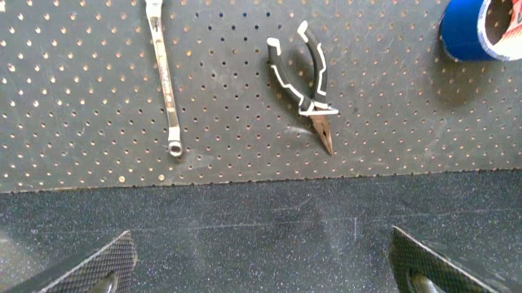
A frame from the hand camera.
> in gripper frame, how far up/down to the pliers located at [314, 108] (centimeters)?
2.4cm down
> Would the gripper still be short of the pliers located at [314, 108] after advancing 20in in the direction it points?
no
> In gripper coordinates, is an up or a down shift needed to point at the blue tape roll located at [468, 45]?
up
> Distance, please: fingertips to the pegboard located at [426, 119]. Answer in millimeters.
343mm
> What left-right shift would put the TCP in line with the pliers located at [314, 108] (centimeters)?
5.4cm to the right
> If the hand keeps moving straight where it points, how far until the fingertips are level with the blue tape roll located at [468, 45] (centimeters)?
24.9cm
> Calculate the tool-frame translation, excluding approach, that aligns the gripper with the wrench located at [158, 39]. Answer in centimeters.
11.7cm to the left and 5.2cm up
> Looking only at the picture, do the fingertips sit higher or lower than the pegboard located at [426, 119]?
lower
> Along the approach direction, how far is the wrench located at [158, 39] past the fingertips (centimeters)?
22.2cm
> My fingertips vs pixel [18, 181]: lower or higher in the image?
lower
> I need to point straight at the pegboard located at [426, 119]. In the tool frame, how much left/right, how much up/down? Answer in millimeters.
209mm to the right and 47mm down
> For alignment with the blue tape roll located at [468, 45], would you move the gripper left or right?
right
